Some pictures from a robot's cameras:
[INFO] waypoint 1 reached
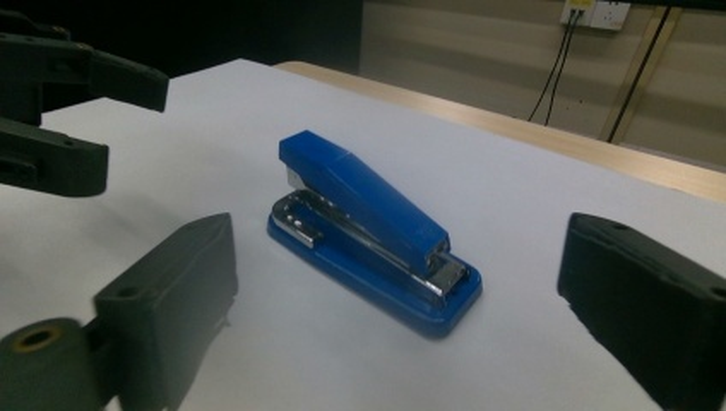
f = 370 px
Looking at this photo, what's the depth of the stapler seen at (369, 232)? Approx. 195 mm.
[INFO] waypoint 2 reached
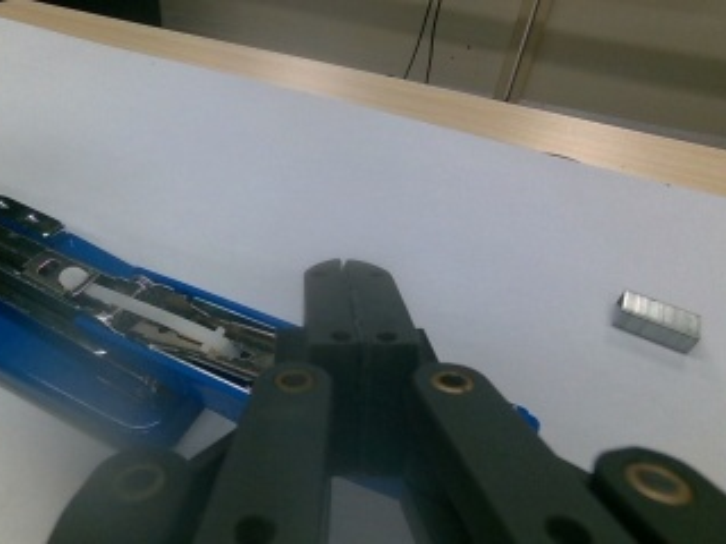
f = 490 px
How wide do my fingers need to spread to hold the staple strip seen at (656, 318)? Approx. 14 mm.
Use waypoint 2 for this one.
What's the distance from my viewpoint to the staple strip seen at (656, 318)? Approx. 167 mm.
